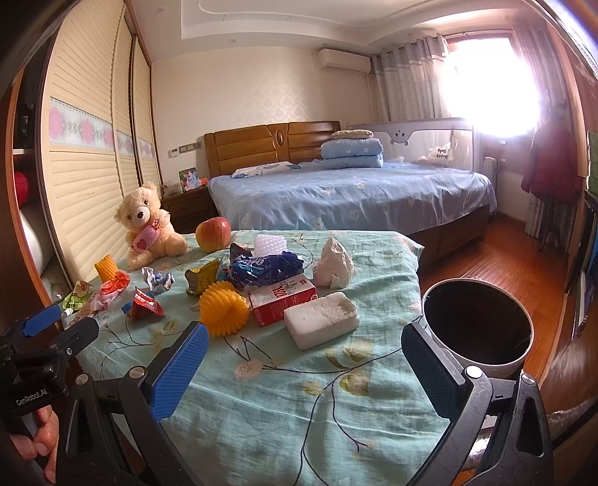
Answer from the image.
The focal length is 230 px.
Distance of point (187, 199) relative to point (453, 108)? I need it in metres. Just the number. 3.10
how far away is point (453, 108) from the camera in this shot
I need it in metres. Just the number. 1.79
how far away is point (302, 112) from point (279, 170)
I need it in metres. Just the number. 1.07
Compute the depth of point (302, 112) in camera coordinates. I need it in metres. Just the number. 2.56
distance from camera to point (187, 199)? I need it in metres. Just the number. 2.06
What's the distance from my viewpoint to point (279, 170)? I need it in metres. Just the number. 2.21
is point (306, 174) more distant from the lens than point (110, 266) yep
